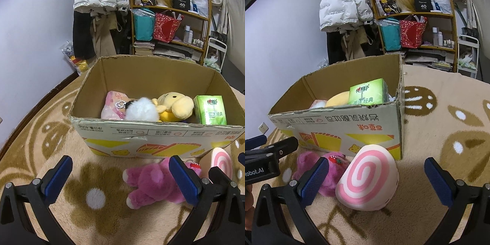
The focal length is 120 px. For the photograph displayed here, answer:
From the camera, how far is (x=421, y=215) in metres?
0.100

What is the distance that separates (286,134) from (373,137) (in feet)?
0.643

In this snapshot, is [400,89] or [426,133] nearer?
[400,89]

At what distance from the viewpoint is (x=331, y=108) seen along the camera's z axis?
10.6 cm

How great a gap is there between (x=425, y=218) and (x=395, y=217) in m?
0.039

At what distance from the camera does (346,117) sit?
4.35 inches

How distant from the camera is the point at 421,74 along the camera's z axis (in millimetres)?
346

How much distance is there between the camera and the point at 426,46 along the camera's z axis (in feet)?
2.442

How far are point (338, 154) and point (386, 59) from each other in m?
0.186

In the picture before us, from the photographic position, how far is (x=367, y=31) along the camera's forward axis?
92.7 cm

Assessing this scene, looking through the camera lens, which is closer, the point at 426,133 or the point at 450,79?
the point at 426,133

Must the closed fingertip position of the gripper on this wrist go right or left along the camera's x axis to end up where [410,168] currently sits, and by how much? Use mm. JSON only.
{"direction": "right", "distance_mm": 50}

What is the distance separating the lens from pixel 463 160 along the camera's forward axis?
0.417 ft

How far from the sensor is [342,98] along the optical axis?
0.179m

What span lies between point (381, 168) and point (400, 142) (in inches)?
1.47

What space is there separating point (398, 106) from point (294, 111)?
4.77 inches

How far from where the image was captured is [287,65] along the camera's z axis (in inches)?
32.94

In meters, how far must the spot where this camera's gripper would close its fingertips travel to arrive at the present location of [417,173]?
0.069

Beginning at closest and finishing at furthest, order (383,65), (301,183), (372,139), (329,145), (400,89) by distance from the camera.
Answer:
1. (301,183)
2. (400,89)
3. (372,139)
4. (329,145)
5. (383,65)

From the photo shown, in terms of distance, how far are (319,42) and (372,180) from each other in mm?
1380

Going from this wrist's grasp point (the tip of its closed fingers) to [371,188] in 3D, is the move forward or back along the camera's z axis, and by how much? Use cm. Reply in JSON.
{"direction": "back", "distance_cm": 2.7}

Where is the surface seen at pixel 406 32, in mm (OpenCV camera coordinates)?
(291, -733, 689)

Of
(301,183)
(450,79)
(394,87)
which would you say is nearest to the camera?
(301,183)

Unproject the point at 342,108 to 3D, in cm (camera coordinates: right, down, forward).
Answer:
(-2.2, -1.3, 10.1)

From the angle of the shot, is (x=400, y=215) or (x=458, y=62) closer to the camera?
(x=400, y=215)

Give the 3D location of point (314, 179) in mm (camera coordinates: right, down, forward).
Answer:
(-43, 45, 78)

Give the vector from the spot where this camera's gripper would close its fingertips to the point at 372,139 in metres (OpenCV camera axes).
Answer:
(-0.006, -0.020, 0.006)
